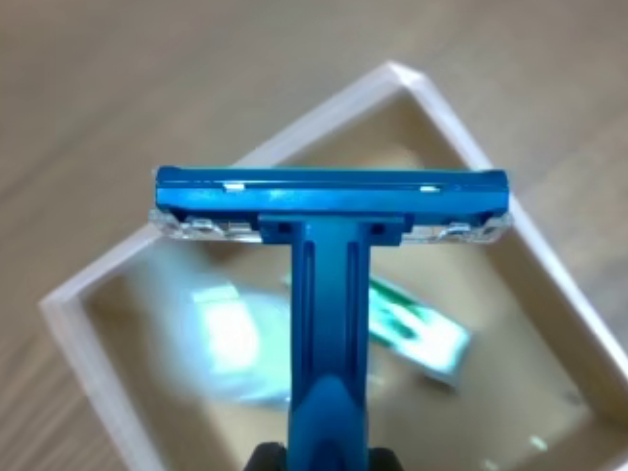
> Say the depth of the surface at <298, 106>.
38.3 centimeters
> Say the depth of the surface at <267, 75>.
39.0 centimeters
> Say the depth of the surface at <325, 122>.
27.3 centimeters
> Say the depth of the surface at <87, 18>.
41.8 centimeters
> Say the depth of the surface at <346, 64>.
38.4 centimeters
